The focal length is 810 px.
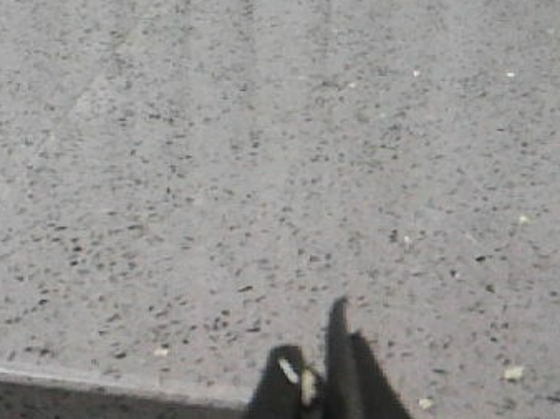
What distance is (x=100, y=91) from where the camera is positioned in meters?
0.28

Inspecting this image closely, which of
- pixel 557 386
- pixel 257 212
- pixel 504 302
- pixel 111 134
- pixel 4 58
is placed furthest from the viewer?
pixel 4 58

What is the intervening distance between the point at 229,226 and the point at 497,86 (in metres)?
0.12

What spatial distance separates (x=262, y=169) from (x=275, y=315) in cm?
6.2

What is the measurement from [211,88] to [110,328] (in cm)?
11.8

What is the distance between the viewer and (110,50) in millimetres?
311

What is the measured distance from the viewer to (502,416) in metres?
0.17

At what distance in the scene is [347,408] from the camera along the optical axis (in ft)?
0.30

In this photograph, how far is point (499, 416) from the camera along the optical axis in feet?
0.56

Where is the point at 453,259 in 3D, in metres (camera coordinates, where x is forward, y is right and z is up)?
(0.212, 0.045, -0.013)

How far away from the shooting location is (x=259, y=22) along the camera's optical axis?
33.3cm

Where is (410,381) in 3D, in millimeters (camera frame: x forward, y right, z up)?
(180, 29, -38)

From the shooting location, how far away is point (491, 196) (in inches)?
9.26

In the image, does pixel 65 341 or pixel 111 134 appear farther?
pixel 111 134

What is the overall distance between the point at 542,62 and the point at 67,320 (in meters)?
0.20

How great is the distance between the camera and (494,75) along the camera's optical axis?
0.29 m

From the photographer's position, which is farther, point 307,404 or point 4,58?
point 4,58

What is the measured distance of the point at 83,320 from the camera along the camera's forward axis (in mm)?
195

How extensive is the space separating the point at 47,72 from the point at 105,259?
0.363 feet

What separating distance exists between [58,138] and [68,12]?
0.10 meters

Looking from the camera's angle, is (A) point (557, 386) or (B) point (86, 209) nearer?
(A) point (557, 386)

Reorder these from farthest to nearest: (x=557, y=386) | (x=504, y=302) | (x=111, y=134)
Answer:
1. (x=111, y=134)
2. (x=504, y=302)
3. (x=557, y=386)

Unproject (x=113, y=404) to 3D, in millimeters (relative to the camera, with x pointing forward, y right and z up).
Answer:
(182, -36, -43)
